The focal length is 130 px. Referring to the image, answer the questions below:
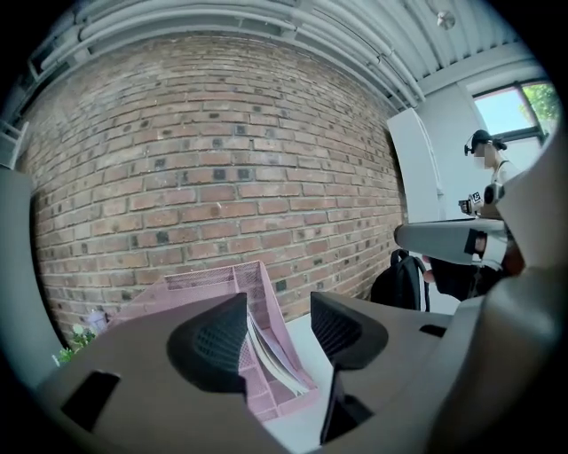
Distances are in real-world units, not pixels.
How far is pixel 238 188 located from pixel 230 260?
233mm

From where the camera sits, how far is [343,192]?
0.59m

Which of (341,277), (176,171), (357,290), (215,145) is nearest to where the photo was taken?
(176,171)

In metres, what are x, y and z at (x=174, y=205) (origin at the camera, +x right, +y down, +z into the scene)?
(-0.323, -0.067, 0.338)

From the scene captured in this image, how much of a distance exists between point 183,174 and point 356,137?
2.966ft

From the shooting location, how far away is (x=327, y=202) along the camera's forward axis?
1.827 feet

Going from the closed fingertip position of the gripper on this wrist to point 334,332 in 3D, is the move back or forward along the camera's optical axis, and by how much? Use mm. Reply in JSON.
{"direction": "back", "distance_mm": 49}

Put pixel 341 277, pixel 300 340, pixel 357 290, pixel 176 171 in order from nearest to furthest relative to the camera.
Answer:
pixel 176 171
pixel 300 340
pixel 341 277
pixel 357 290

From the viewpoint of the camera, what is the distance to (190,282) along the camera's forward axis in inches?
13.91

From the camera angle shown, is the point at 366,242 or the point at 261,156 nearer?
the point at 261,156

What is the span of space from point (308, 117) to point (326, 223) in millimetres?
514

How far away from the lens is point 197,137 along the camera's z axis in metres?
0.35

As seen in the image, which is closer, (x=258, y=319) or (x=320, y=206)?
(x=258, y=319)

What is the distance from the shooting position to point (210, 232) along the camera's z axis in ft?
1.26

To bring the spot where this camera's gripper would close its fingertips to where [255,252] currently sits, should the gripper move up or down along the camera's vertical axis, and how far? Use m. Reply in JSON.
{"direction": "down", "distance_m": 0.029}

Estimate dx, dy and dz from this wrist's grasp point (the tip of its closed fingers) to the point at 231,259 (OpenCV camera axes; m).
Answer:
(-0.169, 0.048, 0.296)

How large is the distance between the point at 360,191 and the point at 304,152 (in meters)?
0.38

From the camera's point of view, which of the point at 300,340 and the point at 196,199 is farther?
the point at 300,340

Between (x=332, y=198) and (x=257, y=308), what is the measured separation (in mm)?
539

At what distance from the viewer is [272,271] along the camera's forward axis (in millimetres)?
460

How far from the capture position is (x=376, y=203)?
71.8 centimetres

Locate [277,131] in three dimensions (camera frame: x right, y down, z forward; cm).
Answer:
(-1.8, -38.1, 46.5)

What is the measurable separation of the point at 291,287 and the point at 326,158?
1.900 feet

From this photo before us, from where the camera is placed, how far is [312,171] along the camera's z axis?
0.53 meters

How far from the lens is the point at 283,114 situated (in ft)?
1.56

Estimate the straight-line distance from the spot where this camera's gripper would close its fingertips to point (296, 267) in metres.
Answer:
0.40

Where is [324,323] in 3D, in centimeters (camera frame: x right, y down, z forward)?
(2.6, 5.9, 7.1)
